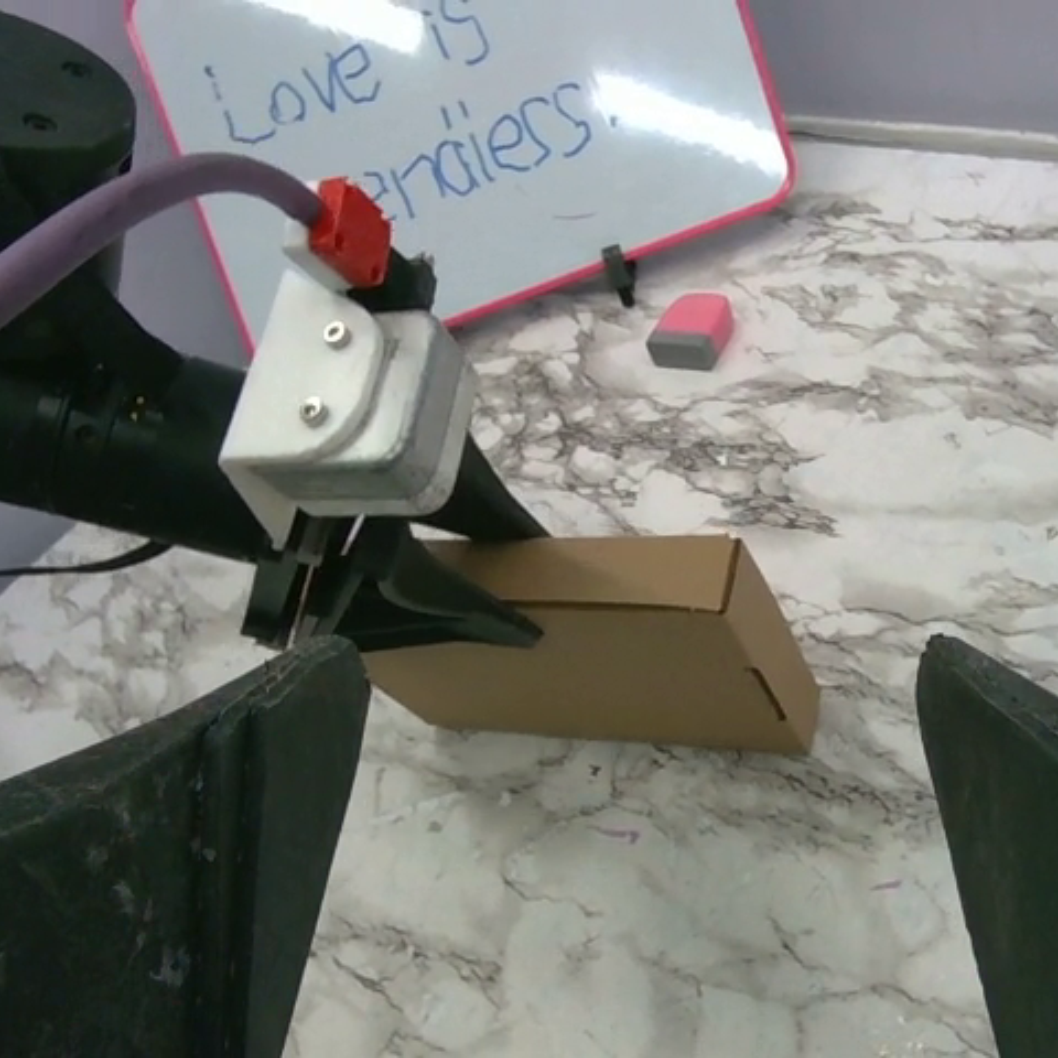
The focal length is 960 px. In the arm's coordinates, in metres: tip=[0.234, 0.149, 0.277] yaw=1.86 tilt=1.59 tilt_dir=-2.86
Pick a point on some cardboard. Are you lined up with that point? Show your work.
Cardboard: pixel (662, 662)
Where the gripper would land if it went straight down: (884, 1056)
Gap right in the image ≈ -0.054 m
Gap up in the image ≈ 0.121 m
Image right, in the arm's axes = (cos(yaw), sin(yaw)) = (cos(1.86), sin(1.86)) = (-0.285, 0.958)
Image up, in the arm's axes = (-sin(yaw), cos(yaw)) = (-0.958, -0.285)
Move = gap right × image right + gap up × image up = -0.054 × (-0.285, 0.958) + 0.121 × (-0.958, -0.285) = (-0.101, -0.086) m
New position = tip + move = (0.234, 0.149) + (-0.101, -0.086) = (0.133, 0.063) m
Distance to move = √((-0.101)² + (-0.086)²) = 0.133 m
Lined up (within 0.02 m)? 0.133 ≥ 0.02, so no
